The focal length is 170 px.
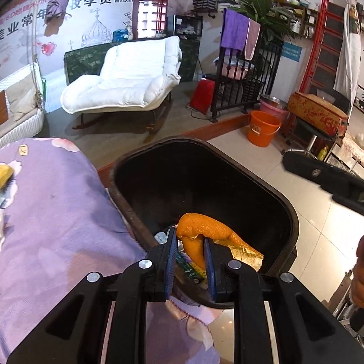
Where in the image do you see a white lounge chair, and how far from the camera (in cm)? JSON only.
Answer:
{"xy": [128, 81], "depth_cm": 114.2}

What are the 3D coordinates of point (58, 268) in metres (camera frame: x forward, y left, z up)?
(0.112, 0.115, -0.077)

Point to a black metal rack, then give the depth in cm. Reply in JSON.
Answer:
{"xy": [240, 81], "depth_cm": 128.1}

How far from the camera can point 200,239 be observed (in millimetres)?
105

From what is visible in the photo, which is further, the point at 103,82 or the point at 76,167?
the point at 103,82

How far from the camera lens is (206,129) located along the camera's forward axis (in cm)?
133.1

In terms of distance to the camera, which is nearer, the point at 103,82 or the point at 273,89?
the point at 103,82

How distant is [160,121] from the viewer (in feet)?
4.31

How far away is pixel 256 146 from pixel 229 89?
22.62 inches

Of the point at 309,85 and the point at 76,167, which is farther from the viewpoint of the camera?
the point at 309,85

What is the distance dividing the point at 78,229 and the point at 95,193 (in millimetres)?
63

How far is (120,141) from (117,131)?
0.456ft

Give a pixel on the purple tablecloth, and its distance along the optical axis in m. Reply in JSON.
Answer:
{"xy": [58, 212], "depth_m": 0.152}

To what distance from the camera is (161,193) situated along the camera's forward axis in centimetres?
39.9

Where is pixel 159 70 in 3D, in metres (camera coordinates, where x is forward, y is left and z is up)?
(1.324, 0.223, 1.025)

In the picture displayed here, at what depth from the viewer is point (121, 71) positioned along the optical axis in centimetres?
130.5

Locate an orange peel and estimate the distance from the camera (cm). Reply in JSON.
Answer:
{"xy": [203, 232], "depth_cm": 10.4}

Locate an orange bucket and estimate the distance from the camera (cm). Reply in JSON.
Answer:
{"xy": [261, 131], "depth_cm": 131.2}

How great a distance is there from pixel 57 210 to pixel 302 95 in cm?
151.9

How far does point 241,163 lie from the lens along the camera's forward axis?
48.71 inches

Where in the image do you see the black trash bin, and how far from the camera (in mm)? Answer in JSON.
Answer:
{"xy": [278, 196], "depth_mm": 247}

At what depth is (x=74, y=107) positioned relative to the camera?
0.90 m

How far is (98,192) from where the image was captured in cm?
20.9
